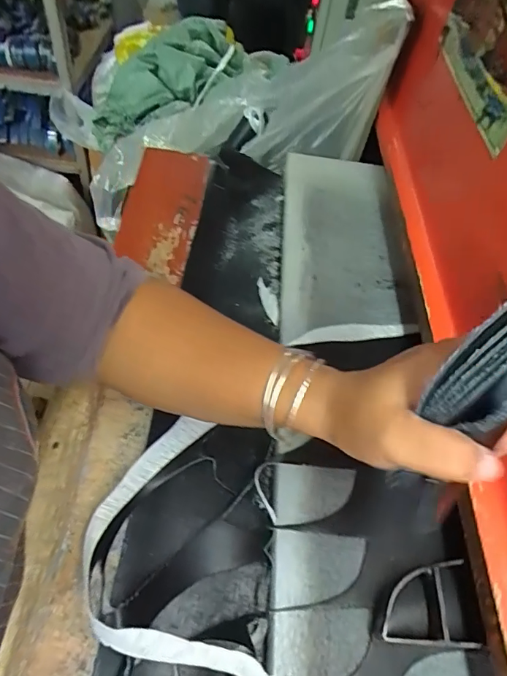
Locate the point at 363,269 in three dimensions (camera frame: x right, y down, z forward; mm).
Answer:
(153, -96, 618)

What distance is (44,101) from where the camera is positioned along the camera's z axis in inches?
49.97

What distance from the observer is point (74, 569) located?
0.395 meters

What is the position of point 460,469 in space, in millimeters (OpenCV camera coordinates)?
(99, 63, 213)

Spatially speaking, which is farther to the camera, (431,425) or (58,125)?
(58,125)

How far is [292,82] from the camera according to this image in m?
0.814

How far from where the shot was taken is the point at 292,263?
62.4 cm

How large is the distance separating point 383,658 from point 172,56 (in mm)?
1213

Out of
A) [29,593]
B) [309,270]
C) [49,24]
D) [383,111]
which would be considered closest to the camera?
[29,593]

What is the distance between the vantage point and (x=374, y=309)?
595 mm

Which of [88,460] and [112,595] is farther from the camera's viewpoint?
[88,460]

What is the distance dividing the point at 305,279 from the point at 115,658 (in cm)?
45.9

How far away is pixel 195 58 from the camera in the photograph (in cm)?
108.5

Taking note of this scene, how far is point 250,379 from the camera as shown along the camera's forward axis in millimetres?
312

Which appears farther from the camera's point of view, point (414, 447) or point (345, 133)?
point (345, 133)

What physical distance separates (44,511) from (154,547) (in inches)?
4.08

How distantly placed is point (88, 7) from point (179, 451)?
60.74 inches

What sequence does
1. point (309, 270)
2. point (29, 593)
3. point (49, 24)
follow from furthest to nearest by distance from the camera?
point (49, 24) > point (309, 270) > point (29, 593)

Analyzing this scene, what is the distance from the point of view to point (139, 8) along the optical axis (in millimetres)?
2052

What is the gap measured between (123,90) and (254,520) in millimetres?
1171

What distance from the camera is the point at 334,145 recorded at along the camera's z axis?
0.839m

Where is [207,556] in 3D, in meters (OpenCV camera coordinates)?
(-0.044, 0.210, 0.426)

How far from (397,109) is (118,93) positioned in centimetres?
79.3
